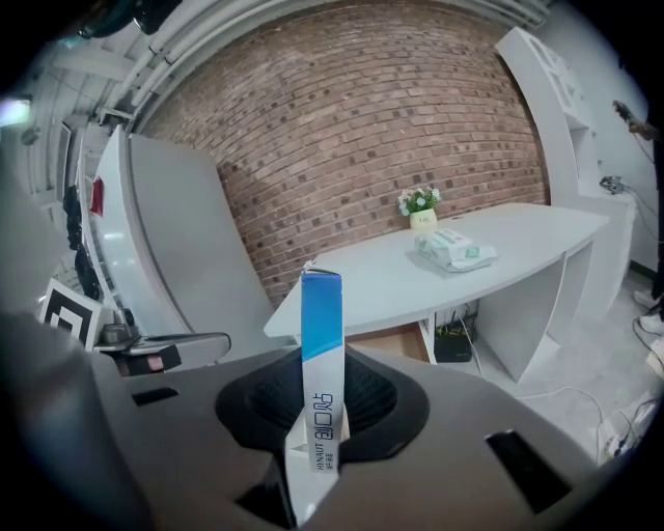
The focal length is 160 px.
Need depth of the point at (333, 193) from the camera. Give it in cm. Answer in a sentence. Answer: It's roughly 73.0 centimeters from the lens.
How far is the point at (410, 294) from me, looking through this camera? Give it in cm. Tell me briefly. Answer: Estimated at 25.7 centimeters.
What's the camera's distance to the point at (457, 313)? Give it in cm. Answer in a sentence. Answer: The camera is 75.8 centimeters from the point at (457, 313).
